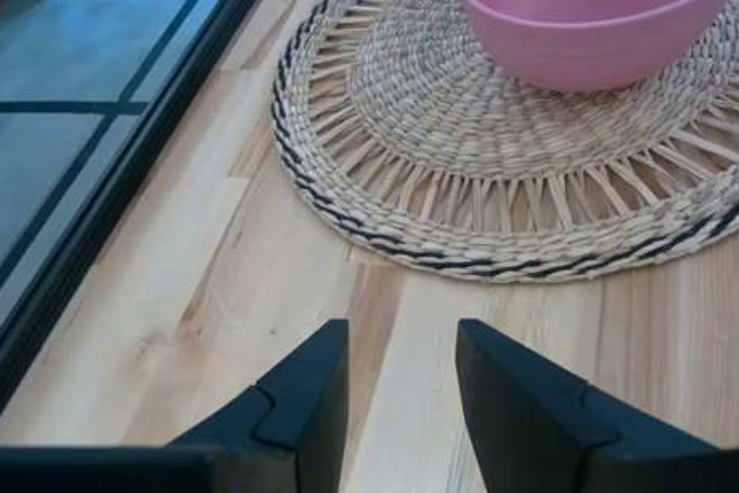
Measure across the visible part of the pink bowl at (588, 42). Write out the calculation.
Real size: about 11.8 cm
Edges: (471, 26), (709, 26)
Size in the image = 709 - 471 = 238 px
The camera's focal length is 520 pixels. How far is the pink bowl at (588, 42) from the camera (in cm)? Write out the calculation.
Depth = focal length * real size / size in the image = 520 * 11.8 / 238 = 25.8 cm
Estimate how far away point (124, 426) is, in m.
0.29
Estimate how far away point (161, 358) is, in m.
0.31
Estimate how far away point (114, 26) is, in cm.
251.4
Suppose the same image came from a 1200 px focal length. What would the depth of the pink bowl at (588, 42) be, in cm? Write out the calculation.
Depth = focal length * real size / size in the image = 1200 * 11.8 / 238 = 59.5 cm
